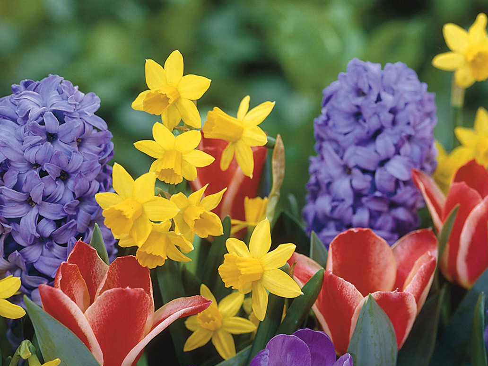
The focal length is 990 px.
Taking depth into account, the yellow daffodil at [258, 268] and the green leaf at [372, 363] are eighty-two millimetres apart.
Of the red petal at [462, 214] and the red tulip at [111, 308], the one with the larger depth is the red petal.
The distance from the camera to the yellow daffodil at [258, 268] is four hundred eighty-six millimetres.
